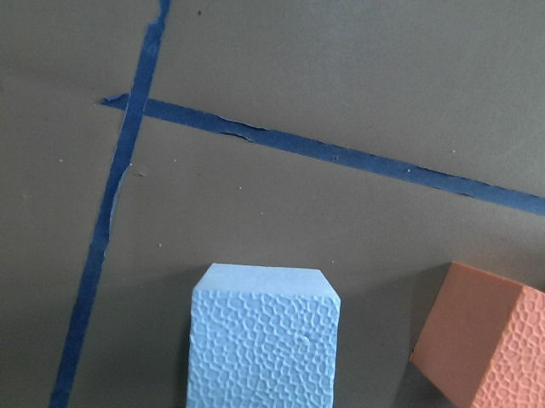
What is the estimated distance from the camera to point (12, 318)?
0.689 feet

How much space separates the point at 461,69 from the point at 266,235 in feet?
0.464

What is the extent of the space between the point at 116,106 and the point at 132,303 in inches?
4.20

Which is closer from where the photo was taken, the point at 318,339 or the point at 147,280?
the point at 318,339

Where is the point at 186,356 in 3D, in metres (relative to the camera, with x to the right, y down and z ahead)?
(-0.047, 0.084, 0.214)

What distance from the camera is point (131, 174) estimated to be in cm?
21.2

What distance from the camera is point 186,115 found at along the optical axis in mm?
212

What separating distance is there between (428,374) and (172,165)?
16.9 cm

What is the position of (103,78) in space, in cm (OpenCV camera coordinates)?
(-9.1, -6.7, 21.1)

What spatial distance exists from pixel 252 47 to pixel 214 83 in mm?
29

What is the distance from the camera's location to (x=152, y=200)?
0.212 meters

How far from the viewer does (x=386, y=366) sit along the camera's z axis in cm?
21.6

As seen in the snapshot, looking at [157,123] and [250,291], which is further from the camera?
[157,123]

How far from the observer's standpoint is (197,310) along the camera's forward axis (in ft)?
0.507

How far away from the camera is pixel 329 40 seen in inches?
8.46

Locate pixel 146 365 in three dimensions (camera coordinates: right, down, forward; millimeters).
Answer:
(-69, 88, 213)

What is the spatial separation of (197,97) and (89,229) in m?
0.092

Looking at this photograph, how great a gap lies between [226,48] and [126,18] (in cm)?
5.6

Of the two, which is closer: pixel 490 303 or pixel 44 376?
pixel 490 303

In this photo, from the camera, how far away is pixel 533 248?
0.719 ft

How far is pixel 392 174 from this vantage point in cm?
21.7
